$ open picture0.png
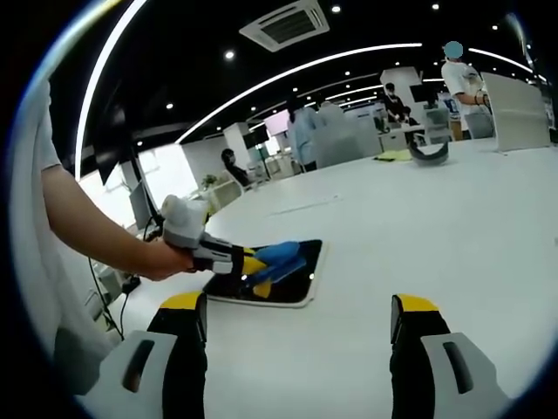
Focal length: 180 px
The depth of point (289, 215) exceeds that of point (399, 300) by 0.476 meters.
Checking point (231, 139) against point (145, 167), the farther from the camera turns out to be point (231, 139).
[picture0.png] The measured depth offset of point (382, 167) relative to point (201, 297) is 0.603 meters.
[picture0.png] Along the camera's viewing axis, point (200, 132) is 4.973 meters out.
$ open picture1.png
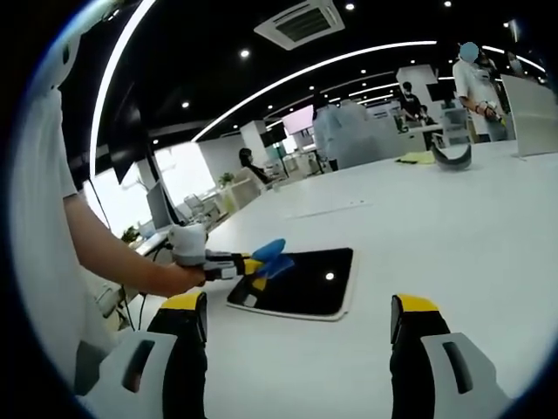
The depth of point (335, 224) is 0.466 meters.
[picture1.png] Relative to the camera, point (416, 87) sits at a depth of 3.403 meters.
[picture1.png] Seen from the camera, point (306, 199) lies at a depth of 0.765 meters.
